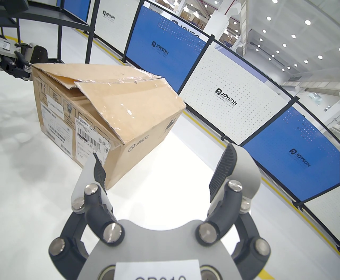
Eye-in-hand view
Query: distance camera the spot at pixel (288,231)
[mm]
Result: 1504
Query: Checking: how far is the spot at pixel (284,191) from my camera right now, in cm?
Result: 211.1
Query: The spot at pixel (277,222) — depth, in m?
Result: 1.514
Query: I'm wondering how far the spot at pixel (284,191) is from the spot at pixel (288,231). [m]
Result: 0.837
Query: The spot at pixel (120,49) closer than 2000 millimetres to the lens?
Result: No.
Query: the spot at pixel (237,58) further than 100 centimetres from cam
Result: Yes.
